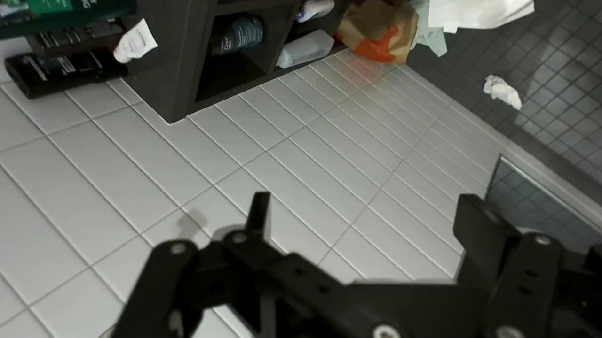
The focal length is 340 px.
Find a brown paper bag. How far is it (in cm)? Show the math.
Pixel: (376, 24)
Endpoints: (342, 17), (415, 37)
Size in pixels = sqrt((415 - 342)^2 + (37 - 17)^2) = 76 px
Actual size ≈ 21.9 cm
Depth = focal length * actual size / size in pixels = 340 * 21.9 / 76 = 98.0 cm
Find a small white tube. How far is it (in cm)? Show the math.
Pixel: (135, 43)
Endpoints: (125, 32), (141, 56)
Size in pixels = sqrt((141 - 125)^2 + (56 - 32)^2) = 29 px
Actual size ≈ 4.7 cm
Depth = focal length * actual size / size in pixels = 340 * 4.7 / 29 = 55.1 cm
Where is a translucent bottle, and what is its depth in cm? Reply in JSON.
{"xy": [308, 49], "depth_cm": 92.8}
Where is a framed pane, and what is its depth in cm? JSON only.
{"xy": [535, 206], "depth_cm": 123.8}
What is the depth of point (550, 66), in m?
1.08
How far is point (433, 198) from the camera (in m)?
0.85
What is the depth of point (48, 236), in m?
0.46
